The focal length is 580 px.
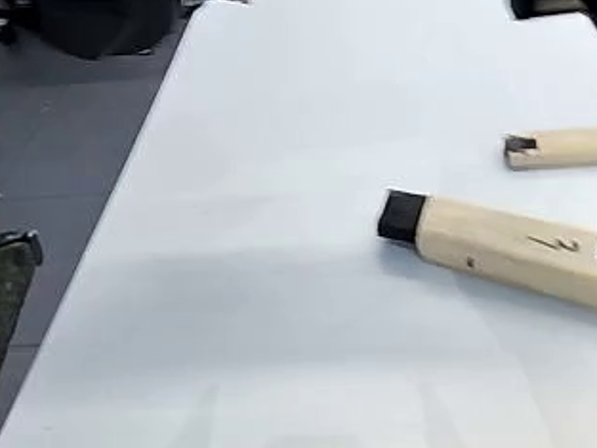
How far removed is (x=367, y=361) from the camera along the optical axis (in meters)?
0.281

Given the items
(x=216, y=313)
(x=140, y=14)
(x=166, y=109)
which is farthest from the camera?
(x=166, y=109)

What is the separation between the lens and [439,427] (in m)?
0.252

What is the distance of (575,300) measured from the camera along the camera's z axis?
28.1 centimetres

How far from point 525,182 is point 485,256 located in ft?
0.279

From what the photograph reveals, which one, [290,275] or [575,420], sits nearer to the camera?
[575,420]

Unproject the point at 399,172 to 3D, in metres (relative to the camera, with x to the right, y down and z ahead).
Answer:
(0.067, -0.034, 0.378)

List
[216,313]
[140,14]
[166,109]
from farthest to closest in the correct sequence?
1. [166,109]
2. [216,313]
3. [140,14]

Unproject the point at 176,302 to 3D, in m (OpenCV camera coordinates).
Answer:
(-0.068, 0.043, 0.324)

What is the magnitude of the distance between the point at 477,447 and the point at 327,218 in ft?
0.523

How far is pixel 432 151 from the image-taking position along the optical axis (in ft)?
1.274

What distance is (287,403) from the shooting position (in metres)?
0.271

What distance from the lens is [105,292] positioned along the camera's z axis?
33.4 centimetres

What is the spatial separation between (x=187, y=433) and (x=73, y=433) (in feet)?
0.180

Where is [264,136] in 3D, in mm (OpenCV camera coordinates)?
(-25, -65, 427)

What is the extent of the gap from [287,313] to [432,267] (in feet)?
0.272

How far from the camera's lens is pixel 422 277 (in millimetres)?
312

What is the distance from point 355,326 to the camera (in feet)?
0.970

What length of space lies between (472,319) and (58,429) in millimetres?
206

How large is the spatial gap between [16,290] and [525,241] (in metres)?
0.256

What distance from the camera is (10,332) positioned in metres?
0.090

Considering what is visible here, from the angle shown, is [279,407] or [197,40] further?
[197,40]

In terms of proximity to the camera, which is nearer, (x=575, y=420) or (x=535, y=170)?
(x=575, y=420)
